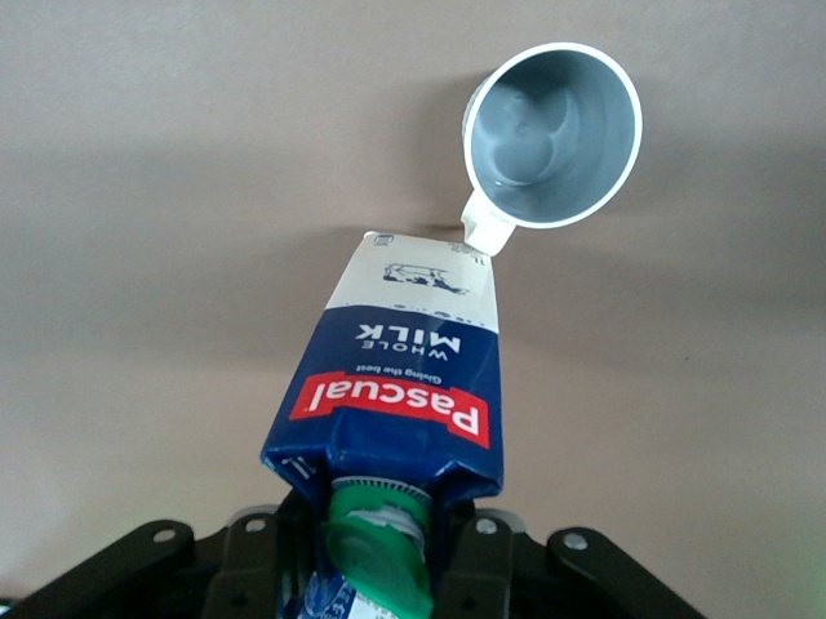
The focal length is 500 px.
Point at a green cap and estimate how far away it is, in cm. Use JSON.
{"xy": [381, 547], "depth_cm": 12.1}
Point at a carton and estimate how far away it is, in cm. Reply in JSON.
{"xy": [402, 373], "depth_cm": 15.6}
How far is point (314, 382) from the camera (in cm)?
15.1
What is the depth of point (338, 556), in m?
0.129
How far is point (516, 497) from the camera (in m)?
0.440
